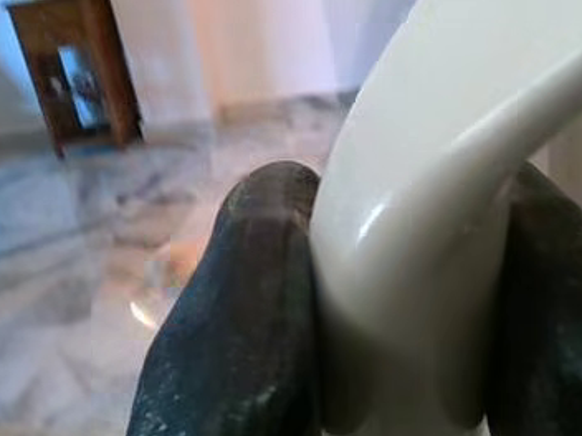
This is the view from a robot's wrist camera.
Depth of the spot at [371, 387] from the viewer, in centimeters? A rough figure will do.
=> 7 cm
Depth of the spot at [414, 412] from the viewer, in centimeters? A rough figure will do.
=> 7 cm
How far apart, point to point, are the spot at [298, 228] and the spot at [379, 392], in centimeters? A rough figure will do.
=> 2 cm
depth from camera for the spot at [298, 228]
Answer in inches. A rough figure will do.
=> 3 in
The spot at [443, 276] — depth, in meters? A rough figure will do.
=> 0.06 m
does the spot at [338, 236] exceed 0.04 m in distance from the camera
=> Yes
